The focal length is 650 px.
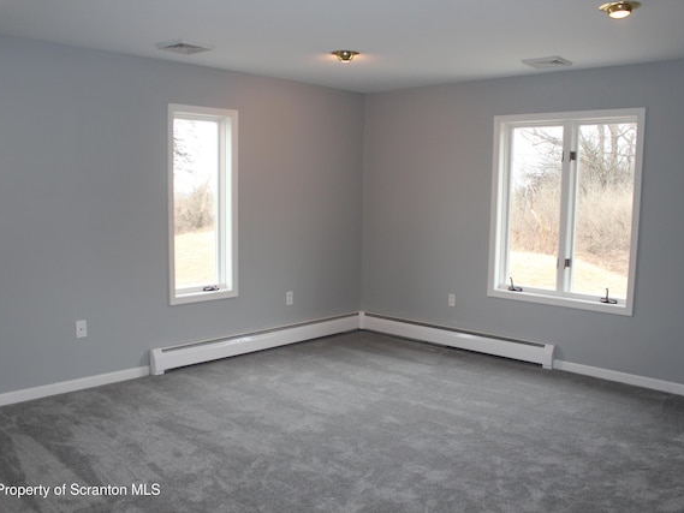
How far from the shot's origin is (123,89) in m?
4.51

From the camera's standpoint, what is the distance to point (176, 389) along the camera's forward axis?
14.5 ft

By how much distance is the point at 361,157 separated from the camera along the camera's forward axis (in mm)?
6359

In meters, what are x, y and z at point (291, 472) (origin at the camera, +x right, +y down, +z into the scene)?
(-0.25, 1.07, 3.22)

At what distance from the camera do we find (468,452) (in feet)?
11.5

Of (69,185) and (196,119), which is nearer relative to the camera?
(69,185)

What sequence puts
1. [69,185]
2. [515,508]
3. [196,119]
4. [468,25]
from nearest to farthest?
[515,508] → [468,25] → [69,185] → [196,119]

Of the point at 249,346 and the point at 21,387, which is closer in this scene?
the point at 21,387

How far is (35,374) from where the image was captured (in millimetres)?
4200

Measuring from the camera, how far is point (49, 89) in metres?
4.15

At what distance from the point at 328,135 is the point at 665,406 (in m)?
3.53

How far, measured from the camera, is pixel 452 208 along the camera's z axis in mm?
5754

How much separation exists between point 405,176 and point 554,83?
62.2 inches

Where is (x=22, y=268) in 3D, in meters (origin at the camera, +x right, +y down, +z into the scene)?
(-2.03, 0.08, 4.09)

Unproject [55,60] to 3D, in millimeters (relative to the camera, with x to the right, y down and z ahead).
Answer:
(-1848, -1266, 4171)

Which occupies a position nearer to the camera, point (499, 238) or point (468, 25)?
point (468, 25)

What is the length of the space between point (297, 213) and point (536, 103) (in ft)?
7.24

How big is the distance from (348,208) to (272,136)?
1.15 m

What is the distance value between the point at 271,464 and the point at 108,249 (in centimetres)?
208

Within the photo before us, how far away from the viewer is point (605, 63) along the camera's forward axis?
4.60 metres

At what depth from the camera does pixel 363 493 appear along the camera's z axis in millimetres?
3023

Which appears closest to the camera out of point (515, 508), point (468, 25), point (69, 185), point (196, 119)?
point (515, 508)

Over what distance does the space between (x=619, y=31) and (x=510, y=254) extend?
88.7 inches
